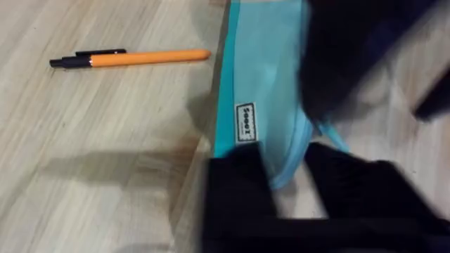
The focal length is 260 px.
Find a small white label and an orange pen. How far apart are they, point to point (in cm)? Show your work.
Small white label: pixel (246, 113), depth: about 22.2 cm
Orange pen: pixel (114, 57), depth: about 23.8 cm
Difference across the image: about 13.2 cm
Depth difference = 23.8 - 22.2 = 1.6 cm
Straight-line distance = sqrt(difference across the image^2 + depth difference^2) = sqrt(13.2^2 + 1.6^2) = 13.3 cm
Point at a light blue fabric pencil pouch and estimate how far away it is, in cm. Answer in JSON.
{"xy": [261, 117], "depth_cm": 20.2}
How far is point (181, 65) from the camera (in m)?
0.262
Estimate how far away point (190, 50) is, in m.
0.259
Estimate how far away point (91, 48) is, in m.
0.243
